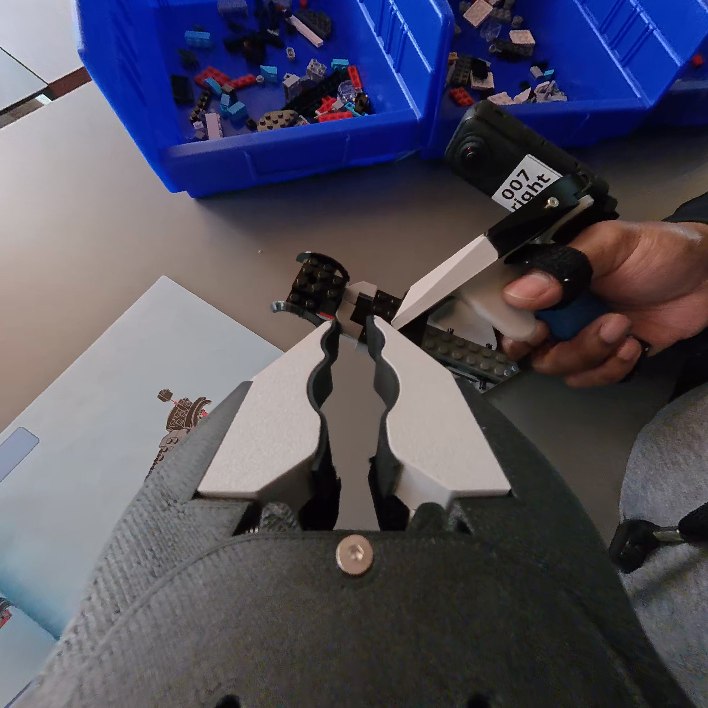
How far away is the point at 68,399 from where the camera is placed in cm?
19.6

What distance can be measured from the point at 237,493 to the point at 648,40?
0.45 metres

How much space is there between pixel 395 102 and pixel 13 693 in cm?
42.2

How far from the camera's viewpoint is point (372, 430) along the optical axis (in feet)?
0.69

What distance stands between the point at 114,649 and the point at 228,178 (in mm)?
265

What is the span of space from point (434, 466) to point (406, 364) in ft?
0.13

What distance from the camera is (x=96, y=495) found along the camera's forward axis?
0.591ft

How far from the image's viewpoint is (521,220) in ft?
0.49

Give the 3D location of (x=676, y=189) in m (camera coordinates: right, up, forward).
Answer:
(0.335, 0.171, 0.308)

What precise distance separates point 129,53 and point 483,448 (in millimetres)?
336

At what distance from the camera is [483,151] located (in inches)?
8.26

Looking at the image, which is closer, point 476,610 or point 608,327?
point 476,610

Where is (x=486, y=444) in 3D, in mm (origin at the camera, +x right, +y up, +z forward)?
(33, -23, 74)

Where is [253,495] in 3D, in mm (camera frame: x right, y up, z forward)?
(-21, -30, 64)

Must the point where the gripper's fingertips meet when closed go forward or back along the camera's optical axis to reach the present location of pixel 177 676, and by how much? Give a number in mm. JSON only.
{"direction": "back", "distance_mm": 114}

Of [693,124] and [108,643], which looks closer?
[108,643]

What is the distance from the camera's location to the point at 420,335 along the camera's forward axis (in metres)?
0.16

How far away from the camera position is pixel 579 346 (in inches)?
6.86

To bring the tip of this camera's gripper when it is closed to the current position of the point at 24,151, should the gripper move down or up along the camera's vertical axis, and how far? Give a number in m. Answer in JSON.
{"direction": "up", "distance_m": 0.156}

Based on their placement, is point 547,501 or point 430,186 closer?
point 547,501

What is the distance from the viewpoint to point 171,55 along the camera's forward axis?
29.9cm

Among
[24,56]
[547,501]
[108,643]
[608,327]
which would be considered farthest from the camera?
[24,56]

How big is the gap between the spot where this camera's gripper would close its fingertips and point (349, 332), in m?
0.006

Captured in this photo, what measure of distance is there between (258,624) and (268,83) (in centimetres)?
40.8

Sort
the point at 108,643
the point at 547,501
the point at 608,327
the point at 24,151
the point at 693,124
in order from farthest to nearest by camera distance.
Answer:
the point at 693,124, the point at 24,151, the point at 608,327, the point at 547,501, the point at 108,643

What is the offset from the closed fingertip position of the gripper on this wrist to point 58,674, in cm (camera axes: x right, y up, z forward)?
(-4.2, -6.1, -11.1)

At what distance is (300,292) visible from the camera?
14.5 centimetres
